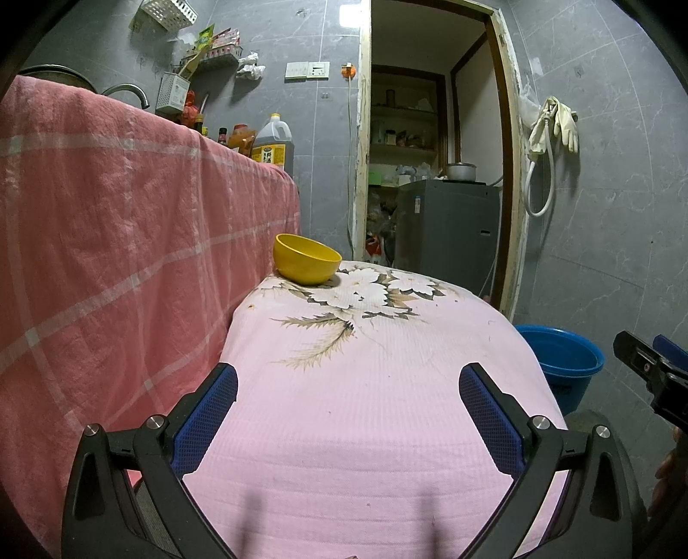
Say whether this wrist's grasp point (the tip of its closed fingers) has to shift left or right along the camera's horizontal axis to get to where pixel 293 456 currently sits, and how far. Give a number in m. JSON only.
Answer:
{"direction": "left", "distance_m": 0.035}

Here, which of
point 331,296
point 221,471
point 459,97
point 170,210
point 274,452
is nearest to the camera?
point 221,471

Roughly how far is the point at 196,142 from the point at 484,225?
1488 mm

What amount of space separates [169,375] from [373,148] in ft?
7.62

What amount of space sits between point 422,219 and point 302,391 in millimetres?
1274

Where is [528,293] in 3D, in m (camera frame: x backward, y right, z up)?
(-1.032, 0.865, -0.016)

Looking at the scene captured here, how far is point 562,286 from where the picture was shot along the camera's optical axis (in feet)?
2.67

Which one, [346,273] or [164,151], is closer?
[164,151]

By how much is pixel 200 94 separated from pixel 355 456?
1.29m

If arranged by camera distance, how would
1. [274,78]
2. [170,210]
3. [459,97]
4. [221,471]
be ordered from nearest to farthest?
[221,471], [170,210], [274,78], [459,97]

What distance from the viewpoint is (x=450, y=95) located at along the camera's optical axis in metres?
1.75

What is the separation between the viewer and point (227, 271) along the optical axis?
0.36 metres

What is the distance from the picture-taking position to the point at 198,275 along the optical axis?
0.26 metres

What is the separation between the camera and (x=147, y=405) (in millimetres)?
179

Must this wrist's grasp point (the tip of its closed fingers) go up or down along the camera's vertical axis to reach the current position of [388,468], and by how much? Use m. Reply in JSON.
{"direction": "down", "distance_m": 0.084}

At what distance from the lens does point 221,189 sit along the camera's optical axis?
301 millimetres

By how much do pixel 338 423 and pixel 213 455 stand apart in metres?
0.10

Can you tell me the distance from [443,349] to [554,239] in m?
1.00

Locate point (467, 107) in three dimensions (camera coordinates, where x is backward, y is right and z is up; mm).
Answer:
(-1543, 959, 1434)

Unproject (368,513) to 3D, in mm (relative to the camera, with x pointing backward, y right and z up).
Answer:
(-114, 13, -132)

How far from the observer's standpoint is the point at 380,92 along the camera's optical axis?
1.88 metres

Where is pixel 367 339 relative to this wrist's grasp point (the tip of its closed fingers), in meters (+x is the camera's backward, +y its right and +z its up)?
(-0.192, 0.027, -0.027)

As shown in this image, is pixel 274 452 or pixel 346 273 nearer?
pixel 274 452

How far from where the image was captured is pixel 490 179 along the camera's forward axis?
1419mm

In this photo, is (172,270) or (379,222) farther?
(379,222)

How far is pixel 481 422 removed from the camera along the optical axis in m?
0.08

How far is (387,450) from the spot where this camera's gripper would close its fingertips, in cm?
9.1
